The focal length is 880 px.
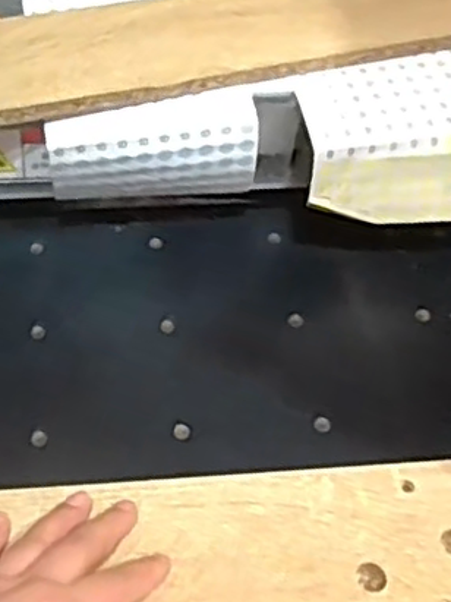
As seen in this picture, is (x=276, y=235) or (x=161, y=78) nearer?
(x=161, y=78)

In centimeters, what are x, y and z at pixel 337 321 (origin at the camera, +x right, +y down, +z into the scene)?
(7.0, 1.2, 59.0)

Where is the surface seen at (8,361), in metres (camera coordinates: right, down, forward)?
(-0.134, 0.037, 0.535)

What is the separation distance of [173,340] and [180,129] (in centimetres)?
13.2

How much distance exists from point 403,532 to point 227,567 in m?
0.093

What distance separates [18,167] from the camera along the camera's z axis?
55.5 centimetres

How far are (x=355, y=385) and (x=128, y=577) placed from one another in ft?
0.675

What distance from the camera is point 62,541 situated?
424mm

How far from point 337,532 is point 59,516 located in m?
0.142

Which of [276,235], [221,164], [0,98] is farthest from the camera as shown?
[276,235]

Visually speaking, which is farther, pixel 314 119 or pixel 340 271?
pixel 340 271

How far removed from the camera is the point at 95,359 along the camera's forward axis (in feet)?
1.780

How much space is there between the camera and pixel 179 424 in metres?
0.525

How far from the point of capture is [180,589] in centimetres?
44.3

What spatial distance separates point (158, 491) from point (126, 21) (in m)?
0.298

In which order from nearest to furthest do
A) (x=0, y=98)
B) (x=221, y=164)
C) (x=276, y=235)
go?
1. (x=0, y=98)
2. (x=221, y=164)
3. (x=276, y=235)

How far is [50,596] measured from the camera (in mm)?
379

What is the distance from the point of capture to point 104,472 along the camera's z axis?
1.643 feet

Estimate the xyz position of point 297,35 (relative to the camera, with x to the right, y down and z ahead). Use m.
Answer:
(0.045, -0.170, 0.566)

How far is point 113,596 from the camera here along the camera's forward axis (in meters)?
0.398

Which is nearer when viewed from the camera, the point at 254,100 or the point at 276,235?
the point at 254,100

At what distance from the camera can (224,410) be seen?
53.5 centimetres

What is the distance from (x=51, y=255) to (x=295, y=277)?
0.165 m
